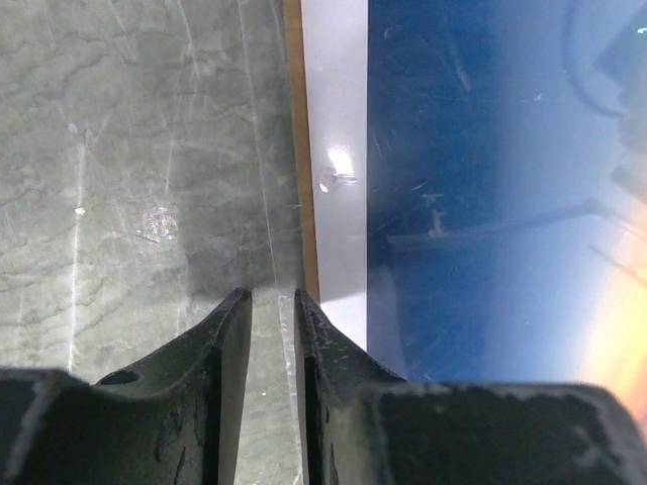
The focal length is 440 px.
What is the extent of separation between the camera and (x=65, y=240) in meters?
0.129

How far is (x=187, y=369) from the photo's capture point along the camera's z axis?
0.077 m

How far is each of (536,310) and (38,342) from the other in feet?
0.606

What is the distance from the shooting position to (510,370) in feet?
0.621

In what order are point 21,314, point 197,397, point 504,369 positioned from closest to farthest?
point 197,397
point 21,314
point 504,369

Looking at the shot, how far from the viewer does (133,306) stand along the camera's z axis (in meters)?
0.145

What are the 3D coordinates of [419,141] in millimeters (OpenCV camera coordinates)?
(28, -30, 132)

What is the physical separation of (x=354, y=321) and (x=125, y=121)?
10.3cm

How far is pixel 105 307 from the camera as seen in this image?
0.471ft

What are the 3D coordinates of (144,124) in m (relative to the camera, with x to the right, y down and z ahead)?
(-0.050, -0.033, 0.117)

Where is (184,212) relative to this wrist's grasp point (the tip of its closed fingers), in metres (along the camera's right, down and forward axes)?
(-0.025, -0.028, -0.016)

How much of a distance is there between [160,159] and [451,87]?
0.278ft

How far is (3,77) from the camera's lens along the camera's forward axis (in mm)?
105

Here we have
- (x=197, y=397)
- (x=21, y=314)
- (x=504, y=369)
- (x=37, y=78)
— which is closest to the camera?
(x=197, y=397)

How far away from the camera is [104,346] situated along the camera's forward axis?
0.152m

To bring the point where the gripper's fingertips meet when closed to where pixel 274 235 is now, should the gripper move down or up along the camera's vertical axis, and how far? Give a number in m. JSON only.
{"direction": "up", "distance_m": 0.021}

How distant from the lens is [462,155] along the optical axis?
0.445 feet

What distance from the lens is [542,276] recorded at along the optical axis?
165 millimetres

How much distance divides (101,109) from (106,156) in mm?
13

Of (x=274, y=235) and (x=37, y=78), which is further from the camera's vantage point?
(x=274, y=235)

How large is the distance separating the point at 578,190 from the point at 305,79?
97 millimetres

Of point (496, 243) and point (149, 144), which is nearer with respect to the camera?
point (149, 144)

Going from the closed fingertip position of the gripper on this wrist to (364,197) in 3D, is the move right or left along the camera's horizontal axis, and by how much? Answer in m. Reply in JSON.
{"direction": "right", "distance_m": 0.031}

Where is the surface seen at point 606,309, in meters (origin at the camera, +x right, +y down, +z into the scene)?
(0.110, 0.026, 0.179)

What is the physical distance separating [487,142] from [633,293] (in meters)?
0.096

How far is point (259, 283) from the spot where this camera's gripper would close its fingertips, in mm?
6

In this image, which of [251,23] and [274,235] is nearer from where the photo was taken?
[251,23]
